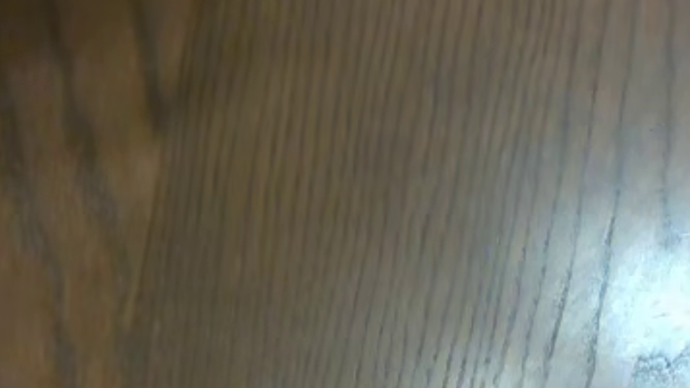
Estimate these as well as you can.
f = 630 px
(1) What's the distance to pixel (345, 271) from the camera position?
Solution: Around 212 mm
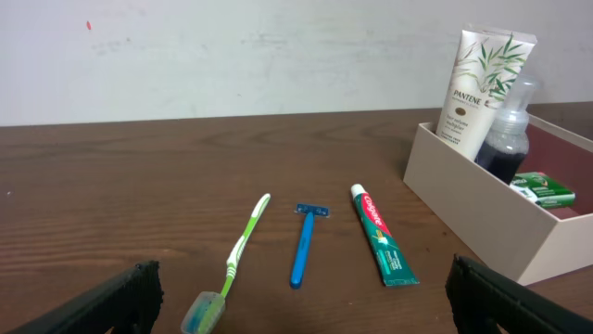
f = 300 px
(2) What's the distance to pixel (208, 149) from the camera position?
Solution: Around 494 mm
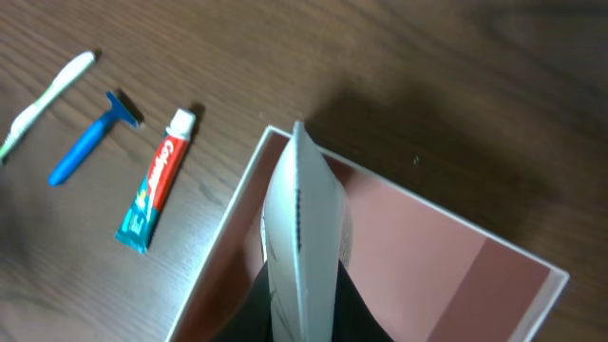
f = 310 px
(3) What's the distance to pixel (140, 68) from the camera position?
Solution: Around 294 mm
